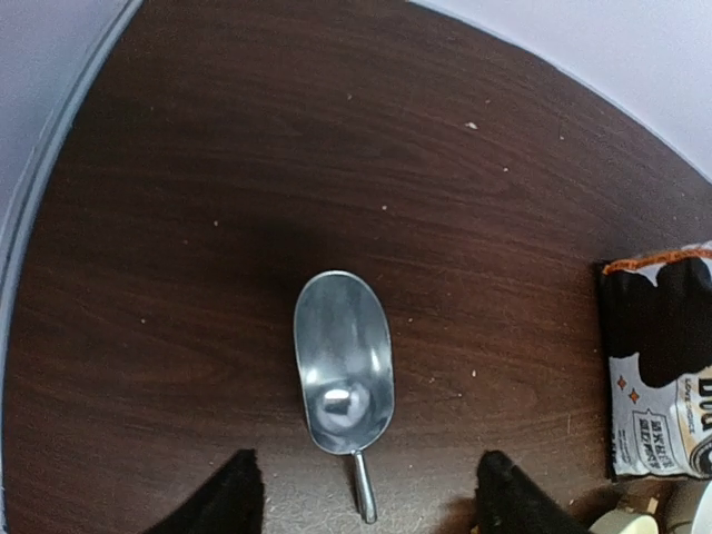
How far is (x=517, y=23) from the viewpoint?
39.8 cm

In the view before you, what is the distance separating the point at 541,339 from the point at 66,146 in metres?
0.445

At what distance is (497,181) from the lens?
338mm

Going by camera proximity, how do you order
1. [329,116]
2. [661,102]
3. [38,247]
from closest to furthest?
[38,247]
[329,116]
[661,102]

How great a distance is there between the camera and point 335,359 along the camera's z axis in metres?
0.203

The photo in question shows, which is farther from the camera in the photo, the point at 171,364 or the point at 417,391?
the point at 417,391

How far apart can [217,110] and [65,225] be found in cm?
15.0

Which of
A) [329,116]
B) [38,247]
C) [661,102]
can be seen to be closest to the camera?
[38,247]

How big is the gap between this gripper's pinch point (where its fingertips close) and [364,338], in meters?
0.119

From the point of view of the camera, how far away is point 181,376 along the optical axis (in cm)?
22.4

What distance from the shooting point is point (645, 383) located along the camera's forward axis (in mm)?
263

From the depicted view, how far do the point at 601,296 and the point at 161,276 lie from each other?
1.338ft

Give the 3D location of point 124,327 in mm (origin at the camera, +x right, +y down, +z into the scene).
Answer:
(-164, 33, 217)

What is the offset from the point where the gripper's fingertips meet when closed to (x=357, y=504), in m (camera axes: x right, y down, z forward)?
(-0.007, 0.113, 0.148)

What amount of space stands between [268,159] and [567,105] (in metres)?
0.398

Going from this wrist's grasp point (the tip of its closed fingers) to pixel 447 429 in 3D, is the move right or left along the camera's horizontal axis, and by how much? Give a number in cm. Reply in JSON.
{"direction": "right", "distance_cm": 6.3}

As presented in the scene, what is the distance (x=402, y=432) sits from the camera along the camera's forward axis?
261 millimetres

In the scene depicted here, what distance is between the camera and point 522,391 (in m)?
0.301

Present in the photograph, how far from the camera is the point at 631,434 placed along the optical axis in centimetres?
27.9

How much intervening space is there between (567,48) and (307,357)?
1.773 feet

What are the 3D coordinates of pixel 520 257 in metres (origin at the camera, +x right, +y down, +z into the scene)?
(0.143, -0.019, 0.327)

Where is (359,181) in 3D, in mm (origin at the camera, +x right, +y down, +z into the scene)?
(-5, -77, 292)

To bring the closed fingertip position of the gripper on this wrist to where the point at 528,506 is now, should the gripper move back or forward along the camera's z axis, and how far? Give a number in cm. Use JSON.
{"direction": "back", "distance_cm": 3.1}

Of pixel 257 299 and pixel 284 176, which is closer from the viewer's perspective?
pixel 257 299

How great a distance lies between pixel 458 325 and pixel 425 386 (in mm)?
57

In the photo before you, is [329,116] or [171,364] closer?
[171,364]

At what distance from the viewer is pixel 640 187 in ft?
1.429
